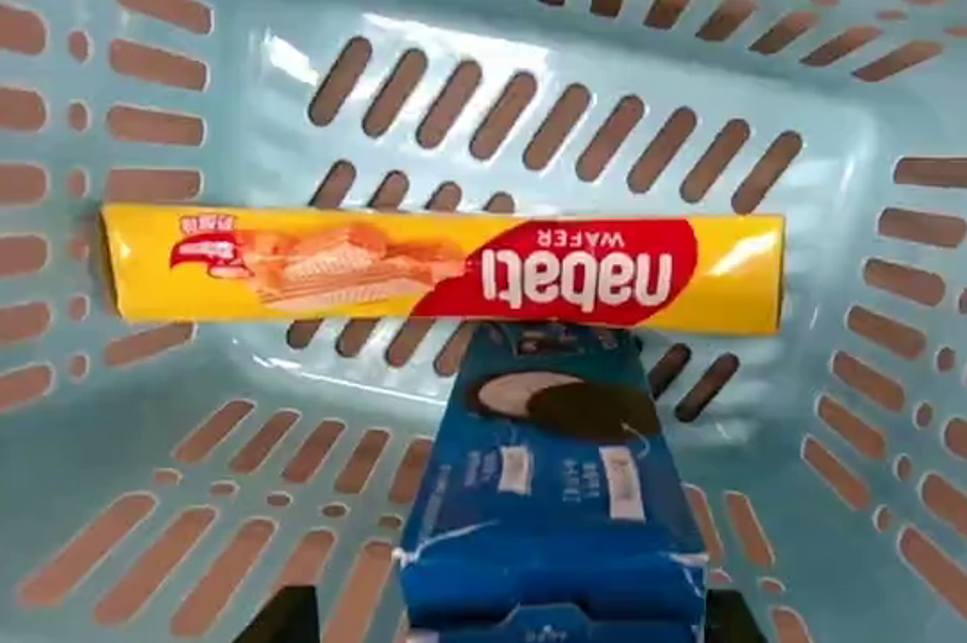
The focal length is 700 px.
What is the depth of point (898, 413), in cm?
23.6
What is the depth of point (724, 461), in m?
0.314
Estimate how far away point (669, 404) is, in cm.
31.1
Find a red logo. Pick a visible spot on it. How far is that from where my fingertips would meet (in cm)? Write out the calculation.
Where the fingertips would meet: at (515, 602), depth ≈ 15.6 cm
Red logo: at (576, 275), depth ≈ 19.6 cm
Ahead = object depth - fingertip depth = 19.6 - 15.6 = 4.0 cm
Right of the fingertips ≈ 1.5 cm
Down from the fingertips ≈ -7.9 cm
Distance = √(ahead² + right² + down²) = √(4.0² + 1.5² + (-7.9)²) = 9.0 cm
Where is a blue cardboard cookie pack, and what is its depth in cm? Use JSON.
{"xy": [553, 565], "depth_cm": 13.4}
